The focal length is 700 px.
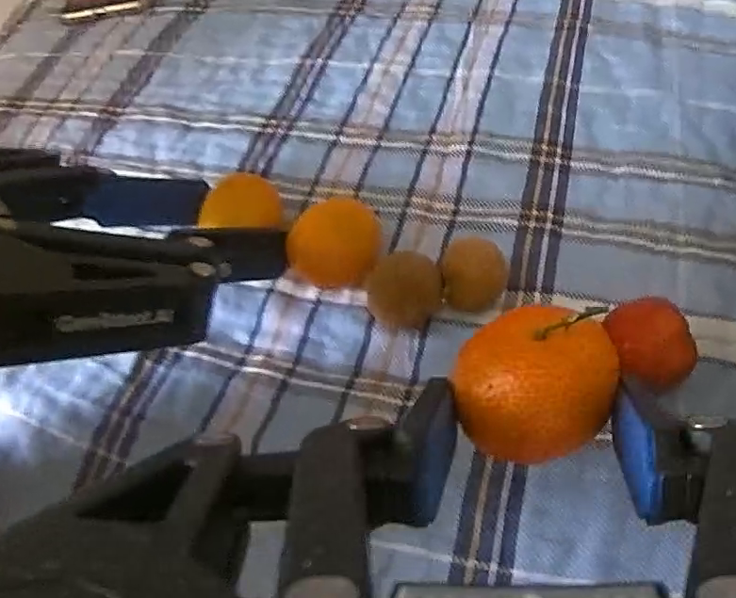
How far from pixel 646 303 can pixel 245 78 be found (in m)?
0.23

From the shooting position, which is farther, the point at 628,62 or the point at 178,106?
the point at 178,106

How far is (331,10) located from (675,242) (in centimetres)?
23.5

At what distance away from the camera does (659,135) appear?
26.9cm

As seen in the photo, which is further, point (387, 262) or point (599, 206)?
point (599, 206)

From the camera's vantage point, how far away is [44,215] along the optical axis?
0.24 m

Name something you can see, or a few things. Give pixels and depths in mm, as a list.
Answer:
- plaid bed (482, 88): 304 mm

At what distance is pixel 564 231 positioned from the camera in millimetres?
249

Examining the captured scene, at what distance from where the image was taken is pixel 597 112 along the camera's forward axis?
0.927ft

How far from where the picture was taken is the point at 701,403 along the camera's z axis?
0.20 meters

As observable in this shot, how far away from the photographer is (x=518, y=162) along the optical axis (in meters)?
0.27

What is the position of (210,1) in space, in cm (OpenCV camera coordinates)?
(-10.5, -17.8, 39.9)

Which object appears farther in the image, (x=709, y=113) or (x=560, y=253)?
(x=709, y=113)

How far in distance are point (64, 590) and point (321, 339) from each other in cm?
18.4

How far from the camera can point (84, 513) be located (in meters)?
0.07

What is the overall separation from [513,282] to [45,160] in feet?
0.59

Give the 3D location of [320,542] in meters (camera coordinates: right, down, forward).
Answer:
(-0.006, 0.025, 0.071)

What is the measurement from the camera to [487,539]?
0.602ft
